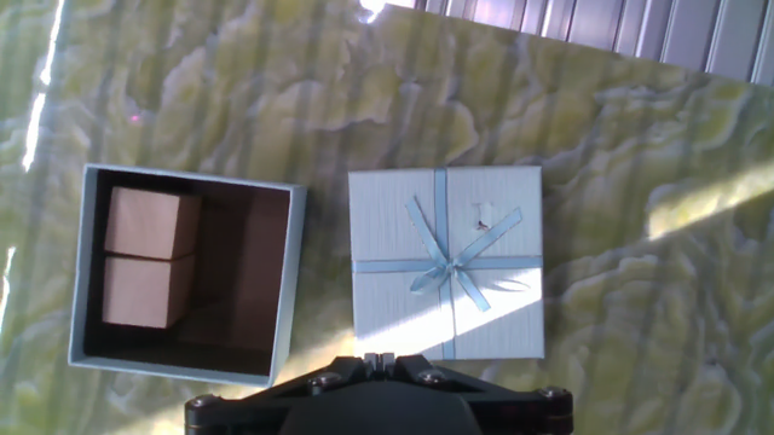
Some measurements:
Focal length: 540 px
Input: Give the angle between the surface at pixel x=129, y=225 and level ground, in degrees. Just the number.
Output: 2
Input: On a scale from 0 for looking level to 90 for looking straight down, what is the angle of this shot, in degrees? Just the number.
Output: 85
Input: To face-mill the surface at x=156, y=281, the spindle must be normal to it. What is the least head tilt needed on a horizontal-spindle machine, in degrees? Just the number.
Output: 89
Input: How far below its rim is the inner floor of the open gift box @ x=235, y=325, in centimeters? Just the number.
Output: 7
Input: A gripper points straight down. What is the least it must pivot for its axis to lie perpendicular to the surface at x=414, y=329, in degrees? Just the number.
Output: 4
